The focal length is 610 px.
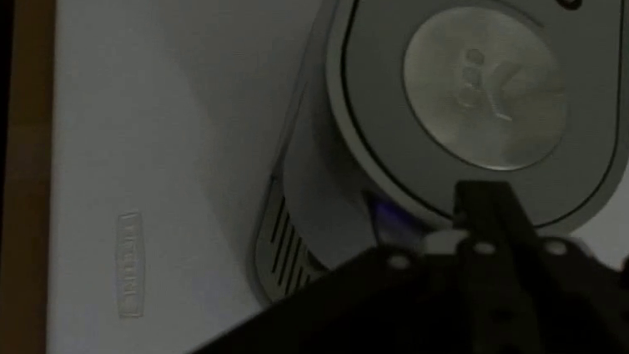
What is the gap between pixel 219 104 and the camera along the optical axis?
513 mm

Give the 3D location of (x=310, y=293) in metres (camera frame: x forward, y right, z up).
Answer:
(0.111, 0.000, -0.021)

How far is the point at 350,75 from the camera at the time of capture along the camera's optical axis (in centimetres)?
19.5

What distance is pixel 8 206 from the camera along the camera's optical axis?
0.49 meters

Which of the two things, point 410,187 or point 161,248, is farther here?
point 161,248

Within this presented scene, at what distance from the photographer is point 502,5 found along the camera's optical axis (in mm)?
216

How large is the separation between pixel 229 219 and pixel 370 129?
1.011 feet

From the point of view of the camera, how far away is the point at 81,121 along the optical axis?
0.49 metres

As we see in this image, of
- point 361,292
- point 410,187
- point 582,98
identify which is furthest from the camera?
point 582,98

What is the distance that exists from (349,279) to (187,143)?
40.0 centimetres

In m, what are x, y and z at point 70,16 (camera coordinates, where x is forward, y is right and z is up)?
(0.513, -0.195, 0.130)

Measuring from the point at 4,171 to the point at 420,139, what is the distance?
44.5 cm

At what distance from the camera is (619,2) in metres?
0.23

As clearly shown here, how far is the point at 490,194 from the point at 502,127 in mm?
54

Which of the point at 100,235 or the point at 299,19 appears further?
the point at 299,19

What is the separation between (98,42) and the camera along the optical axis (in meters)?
0.51

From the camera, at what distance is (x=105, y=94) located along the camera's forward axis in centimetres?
49.8

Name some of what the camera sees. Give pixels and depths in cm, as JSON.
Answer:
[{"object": "round silver disc", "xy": [488, 88], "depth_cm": 20.4}]
